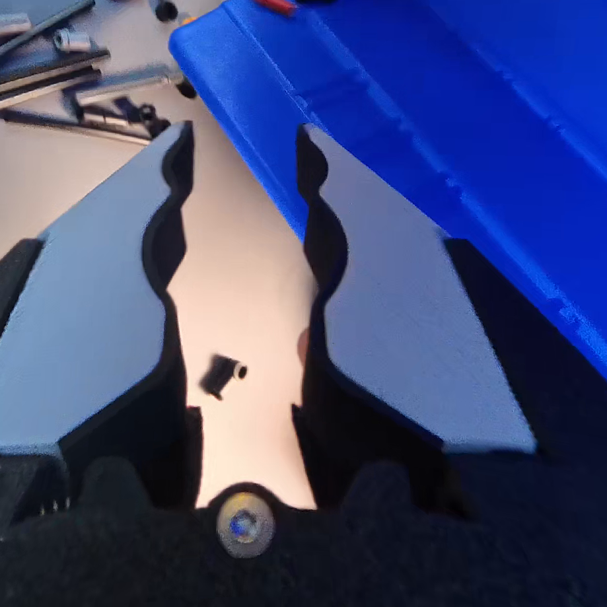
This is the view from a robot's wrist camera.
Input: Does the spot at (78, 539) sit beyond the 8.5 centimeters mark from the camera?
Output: nope
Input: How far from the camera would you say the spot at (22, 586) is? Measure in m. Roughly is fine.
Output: approx. 0.05 meters
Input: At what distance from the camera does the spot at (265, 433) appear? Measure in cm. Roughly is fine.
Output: approx. 24 centimeters
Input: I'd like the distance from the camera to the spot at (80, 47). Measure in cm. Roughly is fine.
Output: approx. 14 centimeters
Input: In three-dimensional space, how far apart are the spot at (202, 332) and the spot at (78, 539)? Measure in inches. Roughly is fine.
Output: approx. 6 inches
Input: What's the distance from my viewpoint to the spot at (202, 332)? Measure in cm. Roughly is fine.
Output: approx. 20 centimeters
